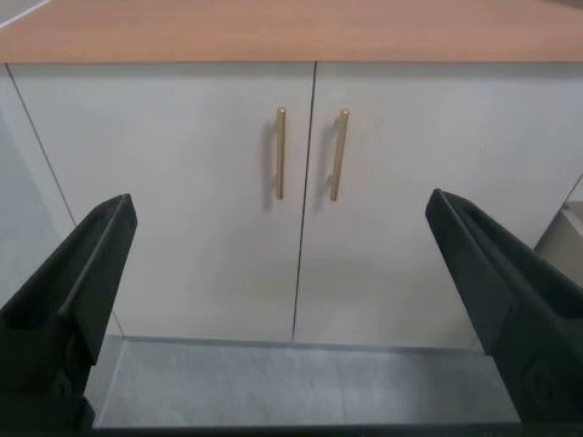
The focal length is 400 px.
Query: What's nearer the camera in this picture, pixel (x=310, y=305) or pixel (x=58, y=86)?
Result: Pixel (x=58, y=86).
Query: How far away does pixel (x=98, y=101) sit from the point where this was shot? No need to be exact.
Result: 498 millimeters.
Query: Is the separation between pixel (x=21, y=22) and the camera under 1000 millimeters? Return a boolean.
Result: True
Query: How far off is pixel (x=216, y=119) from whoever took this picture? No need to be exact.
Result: 523 millimeters.
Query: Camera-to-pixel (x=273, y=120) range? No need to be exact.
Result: 528 millimeters.
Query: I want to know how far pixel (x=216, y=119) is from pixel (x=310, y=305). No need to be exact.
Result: 449 millimeters.
